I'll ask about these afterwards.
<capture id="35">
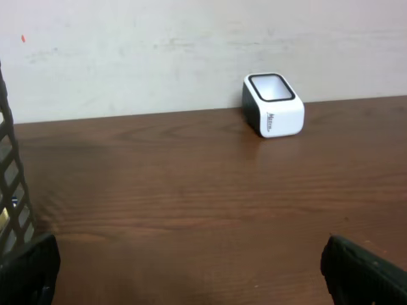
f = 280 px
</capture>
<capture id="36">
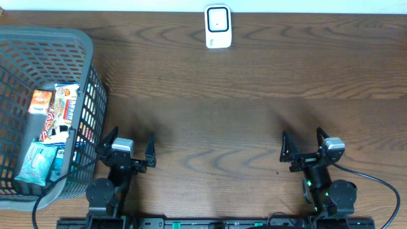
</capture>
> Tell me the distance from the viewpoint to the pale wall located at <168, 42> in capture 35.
52.2 centimetres
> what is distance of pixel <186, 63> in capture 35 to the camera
55.1 centimetres
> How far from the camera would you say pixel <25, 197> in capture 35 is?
23.8 centimetres
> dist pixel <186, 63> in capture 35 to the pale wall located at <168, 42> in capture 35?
5.4 centimetres
